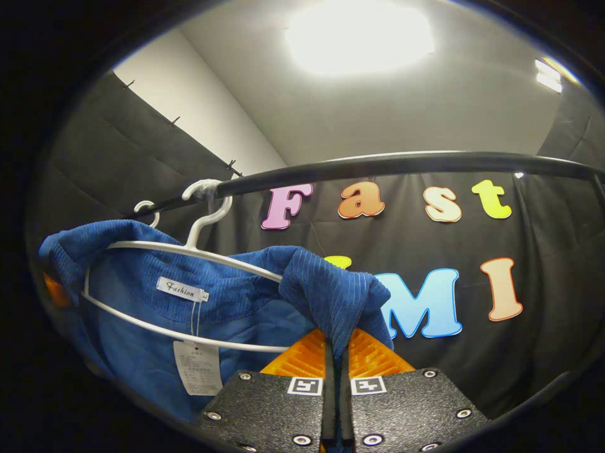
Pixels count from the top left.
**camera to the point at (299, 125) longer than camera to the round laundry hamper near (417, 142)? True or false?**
no round laundry hamper in this image

